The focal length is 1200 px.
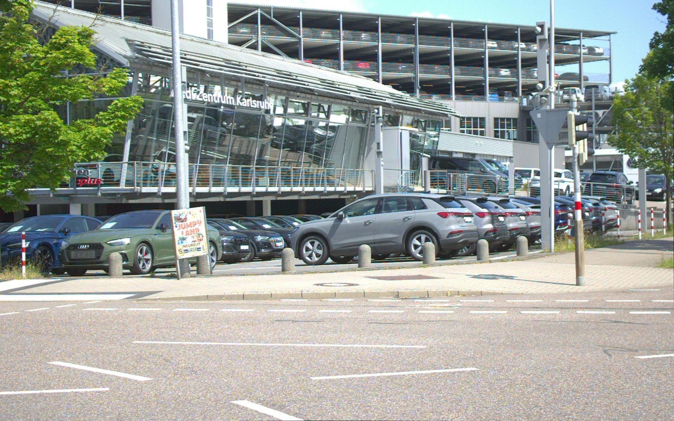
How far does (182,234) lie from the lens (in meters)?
21.9

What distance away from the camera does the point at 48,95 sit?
2355cm

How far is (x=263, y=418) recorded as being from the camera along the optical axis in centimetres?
851

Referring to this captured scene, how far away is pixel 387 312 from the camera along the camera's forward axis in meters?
16.7

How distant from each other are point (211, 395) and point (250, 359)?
223 centimetres

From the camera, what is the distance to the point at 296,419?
8449 mm

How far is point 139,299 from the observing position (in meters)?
19.5

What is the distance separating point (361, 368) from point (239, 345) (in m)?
2.31

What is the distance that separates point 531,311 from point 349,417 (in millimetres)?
8463

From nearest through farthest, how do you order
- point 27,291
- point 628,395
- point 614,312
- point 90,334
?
point 628,395 < point 90,334 < point 614,312 < point 27,291

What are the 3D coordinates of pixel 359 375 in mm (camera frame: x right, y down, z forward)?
(219, 1473, 10536)

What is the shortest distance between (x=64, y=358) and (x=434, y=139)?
205ft

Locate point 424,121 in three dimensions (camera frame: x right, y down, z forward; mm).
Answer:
(5308, -5005, 71183)

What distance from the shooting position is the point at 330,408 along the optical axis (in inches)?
347

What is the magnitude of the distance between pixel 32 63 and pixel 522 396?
58.5ft

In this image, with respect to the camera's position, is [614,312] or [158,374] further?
[614,312]

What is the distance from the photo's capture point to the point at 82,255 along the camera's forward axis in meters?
24.5

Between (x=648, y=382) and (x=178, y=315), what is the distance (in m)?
8.31

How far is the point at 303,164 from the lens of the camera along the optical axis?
177 ft

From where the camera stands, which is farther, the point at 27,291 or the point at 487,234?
the point at 487,234

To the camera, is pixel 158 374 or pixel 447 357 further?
pixel 447 357

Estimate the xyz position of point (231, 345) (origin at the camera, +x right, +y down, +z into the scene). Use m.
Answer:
(-1.12, 1.49, 13.00)

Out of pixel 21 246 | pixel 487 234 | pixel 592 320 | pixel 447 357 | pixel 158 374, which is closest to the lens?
pixel 158 374
